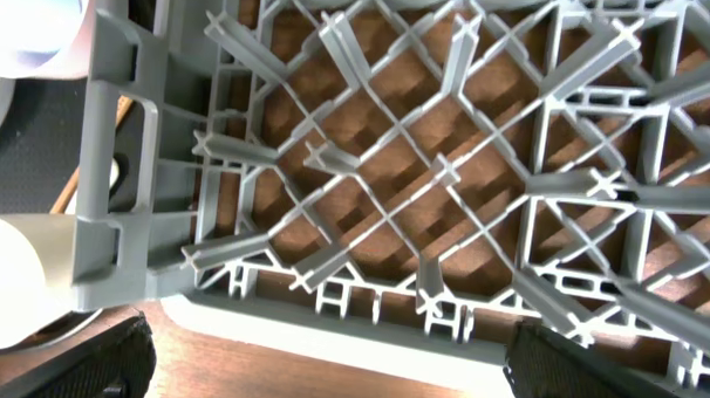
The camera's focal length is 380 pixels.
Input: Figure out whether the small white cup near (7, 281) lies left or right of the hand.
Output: Left.
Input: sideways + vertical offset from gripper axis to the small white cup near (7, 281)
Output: Left: 178 mm / down: 55 mm.
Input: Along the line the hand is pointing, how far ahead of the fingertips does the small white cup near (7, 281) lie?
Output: About 96 mm.
